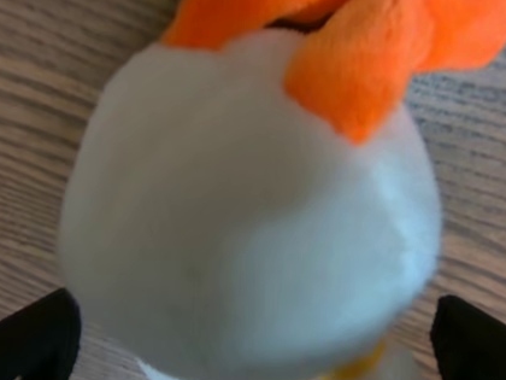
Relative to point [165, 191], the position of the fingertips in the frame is lower.
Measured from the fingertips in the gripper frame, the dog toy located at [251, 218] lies 0.0 inches to the left, 1.4 inches up and 0.6 inches back.
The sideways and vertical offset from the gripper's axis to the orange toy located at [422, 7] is 1.1 inches to the right and 2.7 inches up.
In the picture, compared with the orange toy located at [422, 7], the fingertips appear lower.
